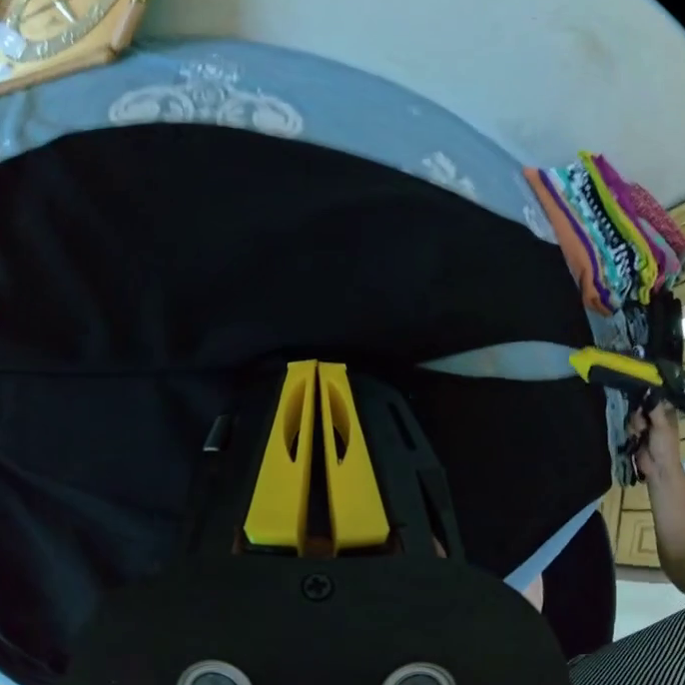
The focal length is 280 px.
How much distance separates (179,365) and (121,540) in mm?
119

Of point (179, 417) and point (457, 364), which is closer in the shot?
point (179, 417)

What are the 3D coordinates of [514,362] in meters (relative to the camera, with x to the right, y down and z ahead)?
(0.240, 0.023, 0.352)

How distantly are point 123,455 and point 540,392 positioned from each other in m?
0.480

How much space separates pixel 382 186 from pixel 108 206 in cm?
29.1

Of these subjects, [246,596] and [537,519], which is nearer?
[246,596]

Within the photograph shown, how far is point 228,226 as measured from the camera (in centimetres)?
21.1

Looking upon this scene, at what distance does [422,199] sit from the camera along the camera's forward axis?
13.62 inches

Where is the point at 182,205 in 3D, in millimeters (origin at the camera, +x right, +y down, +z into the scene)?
(-131, -120, 199)

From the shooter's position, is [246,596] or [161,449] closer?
[246,596]

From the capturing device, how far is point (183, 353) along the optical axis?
0.164 m

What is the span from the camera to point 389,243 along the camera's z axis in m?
0.287

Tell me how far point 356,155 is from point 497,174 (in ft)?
1.492

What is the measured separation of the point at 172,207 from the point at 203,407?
0.555 feet

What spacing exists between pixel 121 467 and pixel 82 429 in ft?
0.118

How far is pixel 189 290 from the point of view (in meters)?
0.180

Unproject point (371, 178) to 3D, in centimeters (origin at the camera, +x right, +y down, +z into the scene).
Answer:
(3.9, -20.0, 31.3)

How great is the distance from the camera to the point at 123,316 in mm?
154

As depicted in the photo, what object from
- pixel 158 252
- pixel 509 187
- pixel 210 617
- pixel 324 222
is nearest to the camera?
pixel 210 617

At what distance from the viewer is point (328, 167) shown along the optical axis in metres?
0.288

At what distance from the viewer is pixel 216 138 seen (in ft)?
0.778

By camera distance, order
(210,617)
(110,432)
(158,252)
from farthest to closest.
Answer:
(158,252) → (110,432) → (210,617)

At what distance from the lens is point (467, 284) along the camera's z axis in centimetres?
33.3
